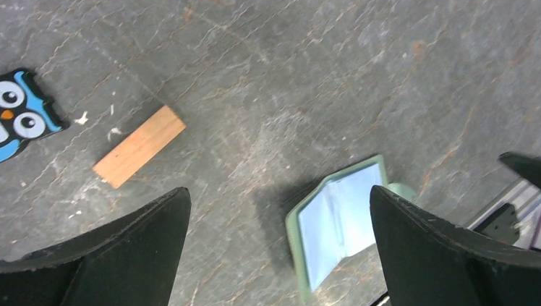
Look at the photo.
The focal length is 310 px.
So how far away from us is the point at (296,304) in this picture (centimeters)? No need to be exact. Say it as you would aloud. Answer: thirty-five centimetres
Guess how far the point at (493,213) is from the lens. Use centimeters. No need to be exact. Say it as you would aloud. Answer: forty-six centimetres
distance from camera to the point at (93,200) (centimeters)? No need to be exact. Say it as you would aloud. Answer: twenty-six centimetres
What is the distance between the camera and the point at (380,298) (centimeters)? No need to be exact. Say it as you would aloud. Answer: forty centimetres
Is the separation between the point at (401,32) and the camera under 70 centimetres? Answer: yes
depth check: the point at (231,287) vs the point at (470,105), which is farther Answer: the point at (470,105)
